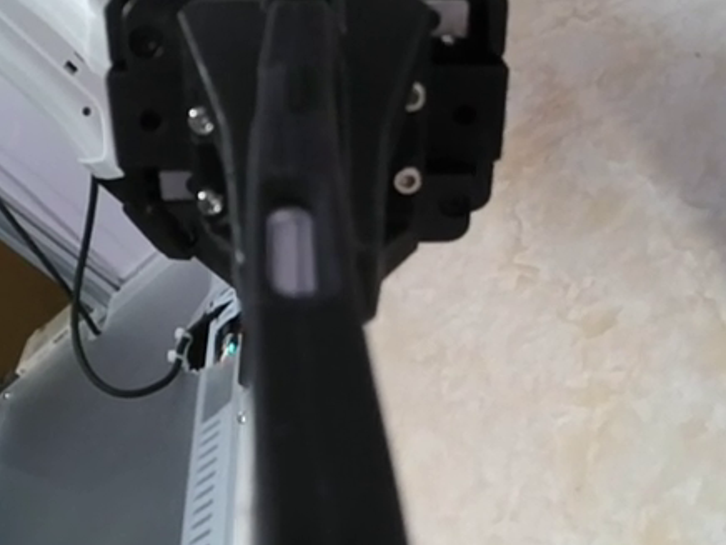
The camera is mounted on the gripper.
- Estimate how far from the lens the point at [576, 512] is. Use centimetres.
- 31.2 cm
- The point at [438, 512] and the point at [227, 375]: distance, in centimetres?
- 24.5 cm
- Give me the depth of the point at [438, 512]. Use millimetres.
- 360 mm
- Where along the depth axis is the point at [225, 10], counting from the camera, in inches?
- 6.8 in
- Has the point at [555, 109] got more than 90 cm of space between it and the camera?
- nope
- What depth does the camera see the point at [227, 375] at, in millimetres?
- 569 mm
